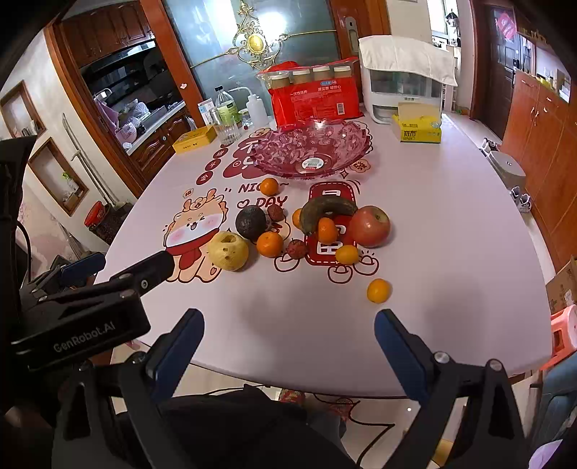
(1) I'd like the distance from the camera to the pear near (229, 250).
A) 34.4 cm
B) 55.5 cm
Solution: A
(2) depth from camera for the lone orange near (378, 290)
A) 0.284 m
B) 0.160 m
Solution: A
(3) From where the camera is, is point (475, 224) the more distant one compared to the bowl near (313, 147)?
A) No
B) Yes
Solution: A
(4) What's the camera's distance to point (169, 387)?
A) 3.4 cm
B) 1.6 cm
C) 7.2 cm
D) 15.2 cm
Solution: C
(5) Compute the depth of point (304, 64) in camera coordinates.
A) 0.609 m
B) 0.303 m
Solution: A
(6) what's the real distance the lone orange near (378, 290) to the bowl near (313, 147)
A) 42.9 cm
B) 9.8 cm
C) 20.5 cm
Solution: A
